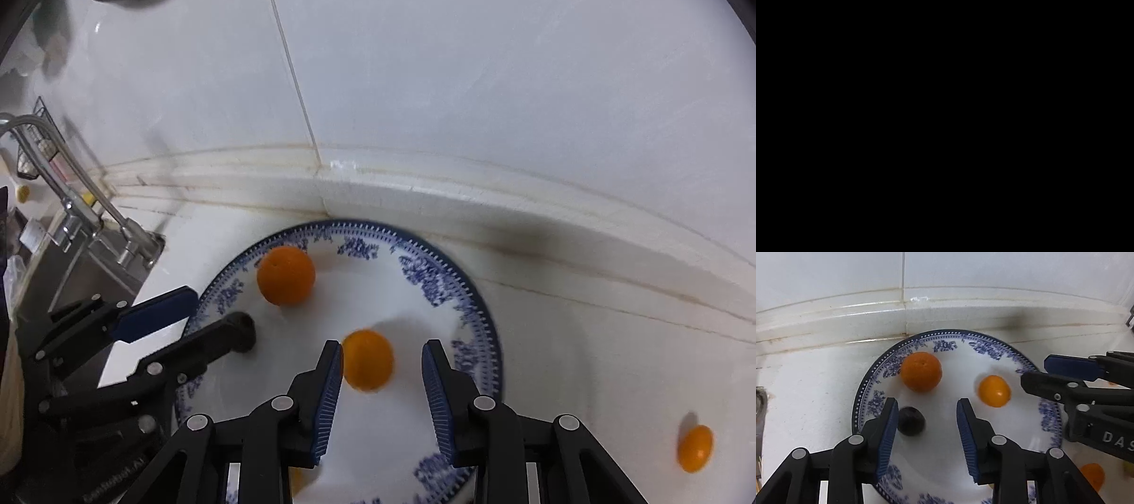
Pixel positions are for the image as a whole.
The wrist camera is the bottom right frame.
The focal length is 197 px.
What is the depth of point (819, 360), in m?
0.217
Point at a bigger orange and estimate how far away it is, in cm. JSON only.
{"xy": [921, 371], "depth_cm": 18.1}
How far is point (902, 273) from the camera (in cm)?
20.0
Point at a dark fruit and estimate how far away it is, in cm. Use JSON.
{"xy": [911, 420], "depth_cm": 16.1}
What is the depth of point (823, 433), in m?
0.163
